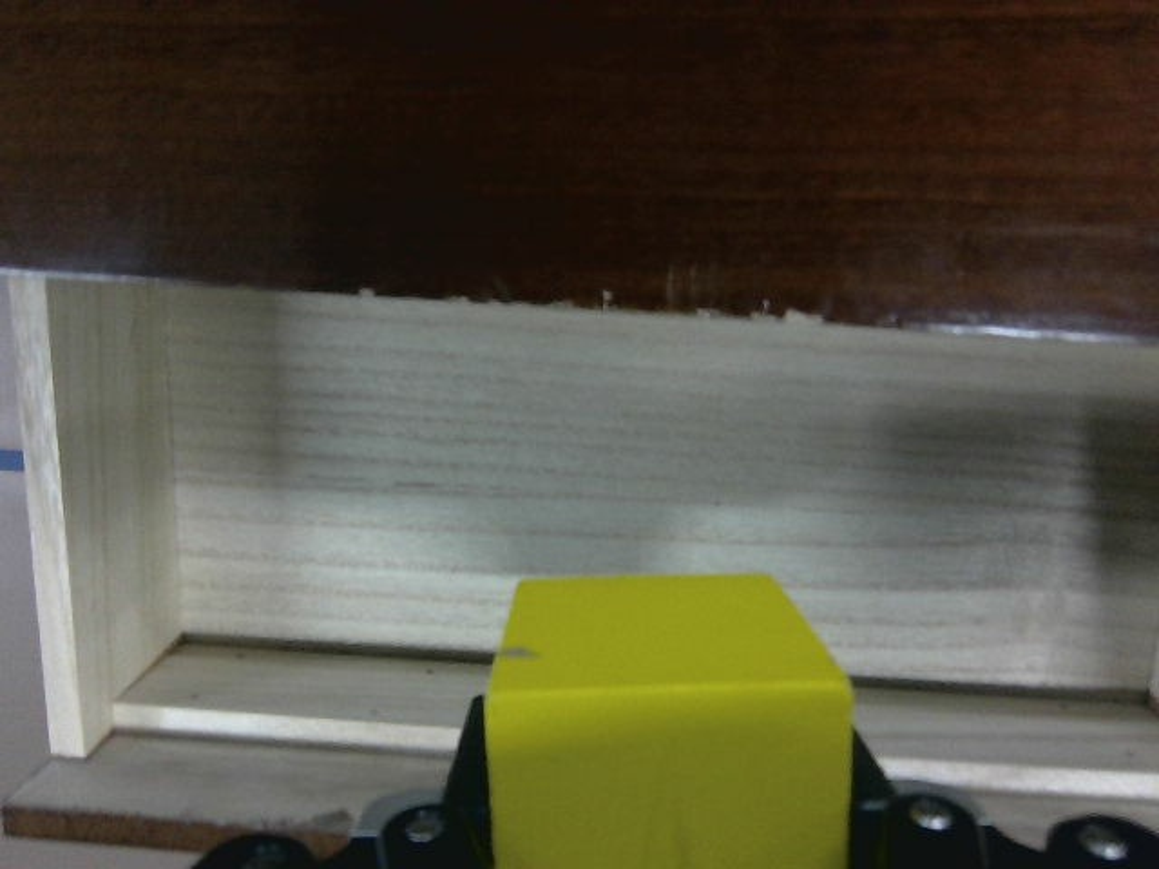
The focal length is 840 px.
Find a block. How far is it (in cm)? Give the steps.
Pixel: (670, 714)
Opposite edges: (486, 722), (852, 722)
Size in the image = 852 - 486 = 366 px
Physical size ≈ 5.0 cm
Distance = focal length × physical size / size in the image = 840 × 5.0 / 366 = 11.5 cm
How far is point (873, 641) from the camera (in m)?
0.239
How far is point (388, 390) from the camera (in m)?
0.234
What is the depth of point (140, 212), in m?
0.142
